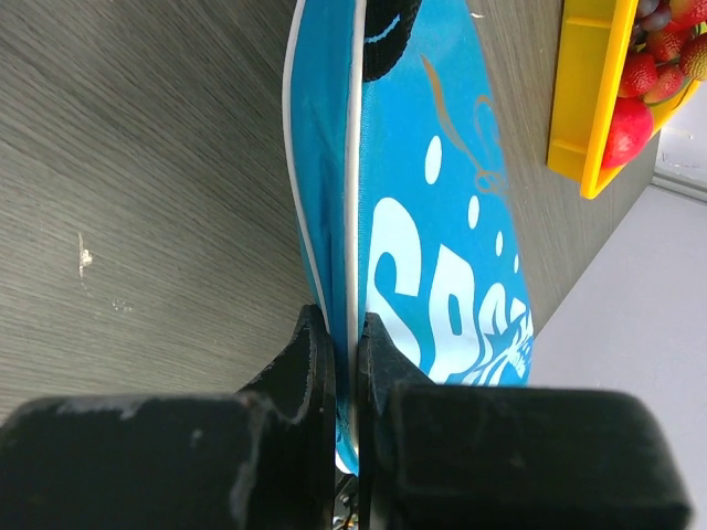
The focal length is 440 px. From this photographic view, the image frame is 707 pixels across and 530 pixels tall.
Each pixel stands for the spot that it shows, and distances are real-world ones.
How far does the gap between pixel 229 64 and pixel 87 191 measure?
89mm

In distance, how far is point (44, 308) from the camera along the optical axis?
205 mm

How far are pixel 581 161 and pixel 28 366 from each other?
48.5 centimetres

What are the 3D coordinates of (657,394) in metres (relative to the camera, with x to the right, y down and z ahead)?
(0.525, 0.221, 0.743)

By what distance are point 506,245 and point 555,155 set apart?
0.723ft

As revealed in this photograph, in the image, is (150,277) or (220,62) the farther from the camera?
(150,277)

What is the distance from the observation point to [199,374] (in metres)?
0.293

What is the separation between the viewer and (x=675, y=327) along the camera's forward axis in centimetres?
77.0

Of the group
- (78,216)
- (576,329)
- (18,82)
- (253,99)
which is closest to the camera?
(18,82)

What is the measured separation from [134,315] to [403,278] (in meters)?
0.155

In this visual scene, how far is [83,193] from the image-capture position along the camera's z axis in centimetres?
19.3

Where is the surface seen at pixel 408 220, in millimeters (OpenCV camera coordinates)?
(22, -20, 181)

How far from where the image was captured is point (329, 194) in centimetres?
11.5

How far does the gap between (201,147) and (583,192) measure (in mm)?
406

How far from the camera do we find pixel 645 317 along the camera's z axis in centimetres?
79.5

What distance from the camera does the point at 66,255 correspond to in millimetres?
200

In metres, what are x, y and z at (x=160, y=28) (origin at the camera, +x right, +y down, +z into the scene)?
(-0.082, -0.102, 0.182)

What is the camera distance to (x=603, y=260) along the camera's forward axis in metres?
0.862

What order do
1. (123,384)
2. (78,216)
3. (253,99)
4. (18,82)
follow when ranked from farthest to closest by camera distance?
(123,384)
(253,99)
(78,216)
(18,82)

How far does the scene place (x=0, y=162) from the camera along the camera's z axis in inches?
6.62

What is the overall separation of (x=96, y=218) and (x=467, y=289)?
0.195m

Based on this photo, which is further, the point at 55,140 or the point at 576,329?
the point at 576,329

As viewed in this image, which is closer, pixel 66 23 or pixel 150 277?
pixel 66 23
